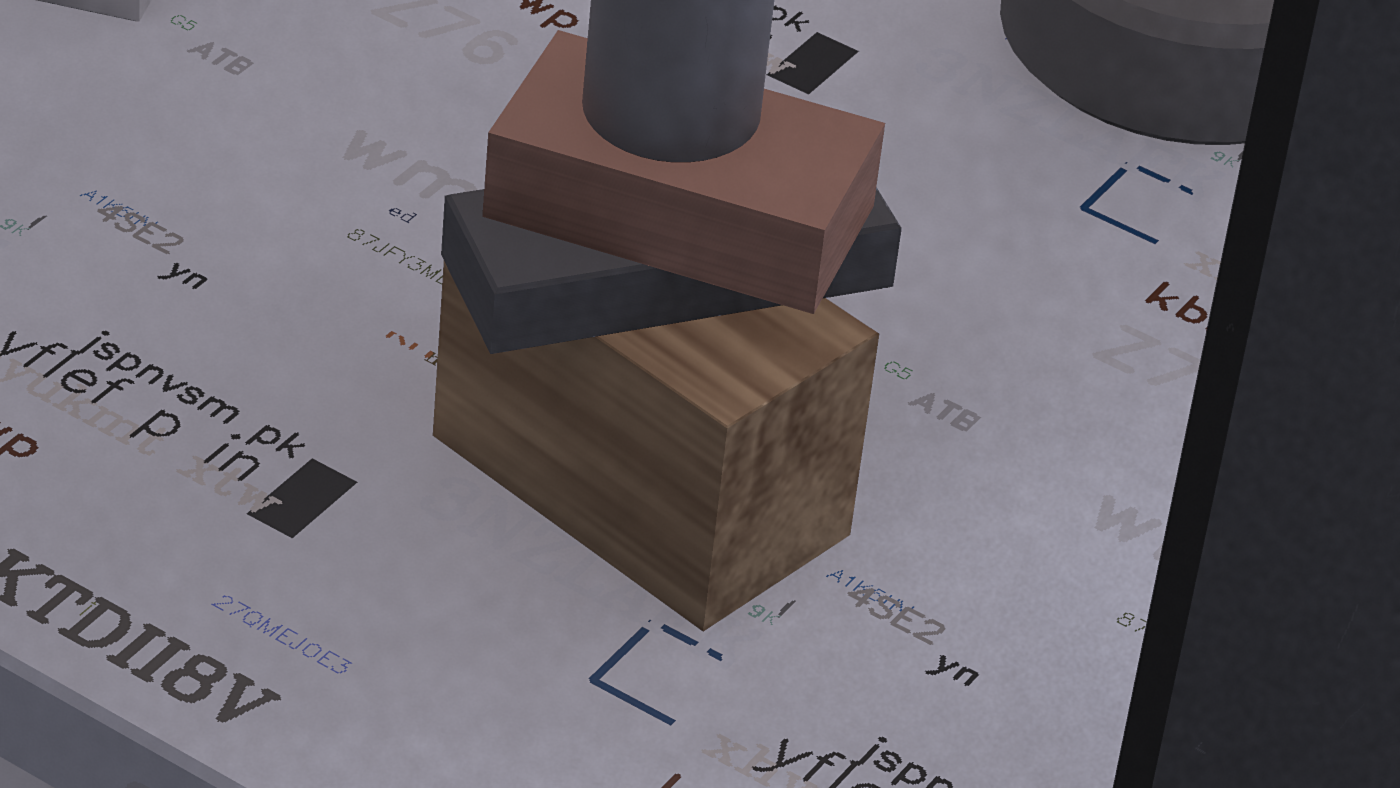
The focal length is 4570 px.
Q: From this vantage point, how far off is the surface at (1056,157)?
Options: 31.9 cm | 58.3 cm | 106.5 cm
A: 106.5 cm
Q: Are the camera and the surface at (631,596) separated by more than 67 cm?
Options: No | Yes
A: Yes
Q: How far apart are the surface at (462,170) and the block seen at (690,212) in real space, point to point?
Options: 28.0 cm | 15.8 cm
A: 15.8 cm
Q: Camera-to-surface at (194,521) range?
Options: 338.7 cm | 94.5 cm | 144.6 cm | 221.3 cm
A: 94.5 cm
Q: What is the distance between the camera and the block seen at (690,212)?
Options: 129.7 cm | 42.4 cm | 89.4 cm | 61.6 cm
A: 89.4 cm
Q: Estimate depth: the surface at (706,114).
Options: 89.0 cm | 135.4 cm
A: 89.0 cm
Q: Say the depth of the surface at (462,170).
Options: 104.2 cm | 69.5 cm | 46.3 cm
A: 104.2 cm
